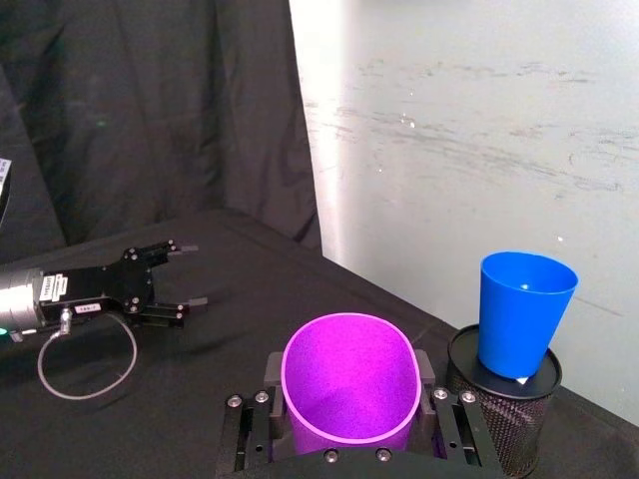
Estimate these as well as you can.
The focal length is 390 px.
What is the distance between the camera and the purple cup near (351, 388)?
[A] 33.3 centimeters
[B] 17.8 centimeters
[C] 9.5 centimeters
[B]
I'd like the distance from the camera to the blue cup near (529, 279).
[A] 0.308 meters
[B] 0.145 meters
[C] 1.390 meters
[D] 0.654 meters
[A]
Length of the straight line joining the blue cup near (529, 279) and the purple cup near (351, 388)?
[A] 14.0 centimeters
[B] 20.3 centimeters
[B]
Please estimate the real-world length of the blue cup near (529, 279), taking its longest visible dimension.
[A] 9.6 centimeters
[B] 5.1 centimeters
[A]
